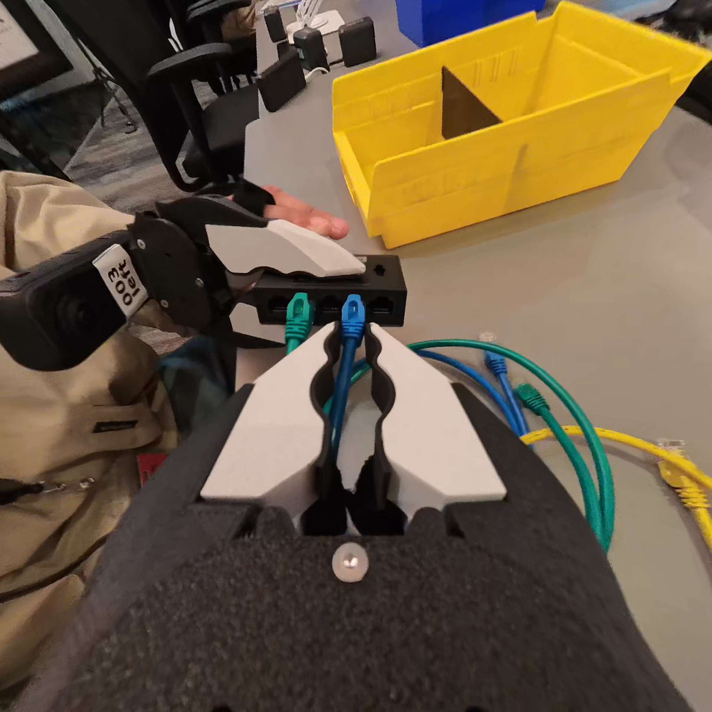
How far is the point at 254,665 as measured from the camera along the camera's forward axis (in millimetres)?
40

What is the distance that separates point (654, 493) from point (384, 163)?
304 millimetres

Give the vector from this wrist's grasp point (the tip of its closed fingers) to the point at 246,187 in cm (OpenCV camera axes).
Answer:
(-6.3, -8.3, 2.1)

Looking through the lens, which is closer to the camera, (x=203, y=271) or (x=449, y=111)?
(x=203, y=271)

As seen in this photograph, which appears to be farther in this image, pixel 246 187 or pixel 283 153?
pixel 283 153

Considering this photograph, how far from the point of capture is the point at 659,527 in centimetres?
18.0

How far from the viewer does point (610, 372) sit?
230mm

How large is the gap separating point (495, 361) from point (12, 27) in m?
0.709

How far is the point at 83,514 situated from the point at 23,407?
0.338 feet

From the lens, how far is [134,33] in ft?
3.093

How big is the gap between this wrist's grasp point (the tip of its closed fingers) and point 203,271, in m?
0.105

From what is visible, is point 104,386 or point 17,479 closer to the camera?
point 17,479

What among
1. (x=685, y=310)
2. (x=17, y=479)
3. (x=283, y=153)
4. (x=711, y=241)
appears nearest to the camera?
(x=17, y=479)

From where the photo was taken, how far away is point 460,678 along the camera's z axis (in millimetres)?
38

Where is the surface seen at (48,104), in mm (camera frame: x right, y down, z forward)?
(-3134, -2566, 3047)

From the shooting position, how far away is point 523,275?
11.46 inches

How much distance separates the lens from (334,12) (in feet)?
3.089

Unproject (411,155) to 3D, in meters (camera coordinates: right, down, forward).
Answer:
(0.046, -0.167, 0.249)

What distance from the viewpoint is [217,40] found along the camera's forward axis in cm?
121.4

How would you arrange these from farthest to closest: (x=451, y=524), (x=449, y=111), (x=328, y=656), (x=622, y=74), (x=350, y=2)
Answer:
(x=350, y=2) > (x=449, y=111) > (x=622, y=74) > (x=451, y=524) > (x=328, y=656)

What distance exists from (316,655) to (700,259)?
0.402m

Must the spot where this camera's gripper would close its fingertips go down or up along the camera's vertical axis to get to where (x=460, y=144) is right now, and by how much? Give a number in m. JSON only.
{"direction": "up", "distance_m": 0.162}

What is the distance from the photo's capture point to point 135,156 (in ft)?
7.863

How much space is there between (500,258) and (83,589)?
46.8cm

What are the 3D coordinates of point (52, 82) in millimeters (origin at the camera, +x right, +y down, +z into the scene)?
(-3102, -2795, 3053)

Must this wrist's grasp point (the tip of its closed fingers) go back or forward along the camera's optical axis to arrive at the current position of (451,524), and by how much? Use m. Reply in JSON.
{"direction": "back", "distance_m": 0.092}
